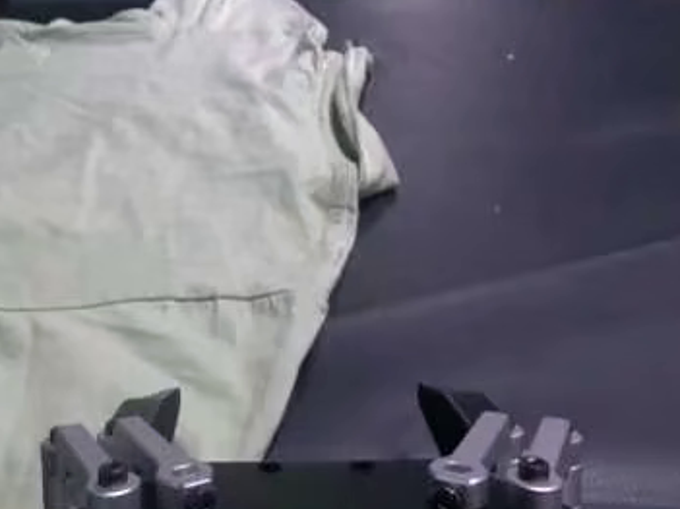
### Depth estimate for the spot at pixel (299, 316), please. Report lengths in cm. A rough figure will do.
29 centimeters

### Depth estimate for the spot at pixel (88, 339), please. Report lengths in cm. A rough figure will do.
28 centimeters

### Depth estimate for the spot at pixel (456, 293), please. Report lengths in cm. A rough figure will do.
32 centimeters

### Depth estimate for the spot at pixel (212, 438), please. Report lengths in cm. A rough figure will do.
24 centimeters

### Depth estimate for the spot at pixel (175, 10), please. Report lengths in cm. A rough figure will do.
62 centimeters

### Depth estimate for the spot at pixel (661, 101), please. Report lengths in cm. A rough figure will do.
47 centimeters

